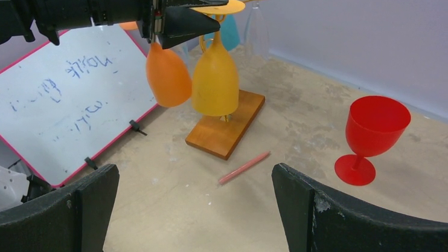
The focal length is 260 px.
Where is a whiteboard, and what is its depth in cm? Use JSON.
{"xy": [60, 102], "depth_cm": 66.0}
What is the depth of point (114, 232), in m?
0.576
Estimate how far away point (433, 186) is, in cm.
48.3
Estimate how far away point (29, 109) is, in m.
0.634
